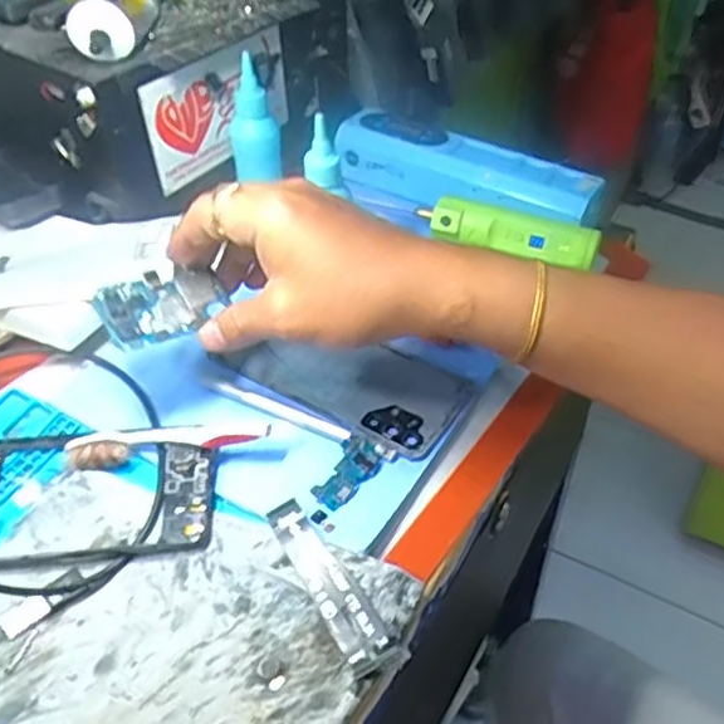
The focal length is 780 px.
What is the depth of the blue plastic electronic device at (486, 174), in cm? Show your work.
Edges: (334, 141), (600, 212)
Real size ≈ 21.0 cm
Apparent size = √((600 − 334)² + (212 − 141)²) = 275 px
Depth = focal length × real size ÷ apparent size = 780 × 21.0 ÷ 275 = 59.6 cm
